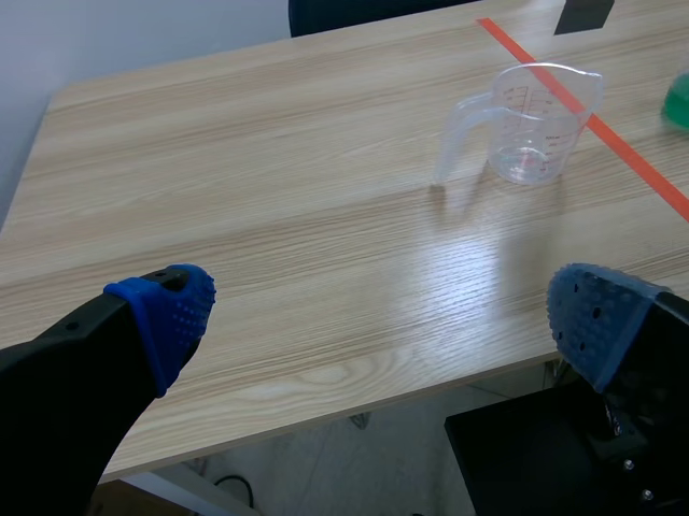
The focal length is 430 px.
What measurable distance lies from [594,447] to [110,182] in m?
0.63

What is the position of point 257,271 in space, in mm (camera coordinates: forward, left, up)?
(383, 81, -5)

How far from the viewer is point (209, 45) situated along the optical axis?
740 millimetres

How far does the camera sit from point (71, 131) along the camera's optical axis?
548 millimetres

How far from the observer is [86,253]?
414 millimetres

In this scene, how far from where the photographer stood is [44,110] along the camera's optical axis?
1.974 feet

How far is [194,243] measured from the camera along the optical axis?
0.41 metres

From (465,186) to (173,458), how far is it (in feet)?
1.15

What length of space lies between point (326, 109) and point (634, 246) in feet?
1.22

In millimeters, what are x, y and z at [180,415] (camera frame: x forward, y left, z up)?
(307, 122, -110)

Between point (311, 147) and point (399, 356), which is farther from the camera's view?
point (311, 147)

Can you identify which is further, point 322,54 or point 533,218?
point 322,54

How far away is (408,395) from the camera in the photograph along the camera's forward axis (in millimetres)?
307

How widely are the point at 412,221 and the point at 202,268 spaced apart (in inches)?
7.94

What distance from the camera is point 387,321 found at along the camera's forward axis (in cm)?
34.2

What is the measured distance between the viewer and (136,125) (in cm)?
54.5

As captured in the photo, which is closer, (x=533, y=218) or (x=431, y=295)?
(x=431, y=295)

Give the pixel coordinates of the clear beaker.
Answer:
(533, 123)
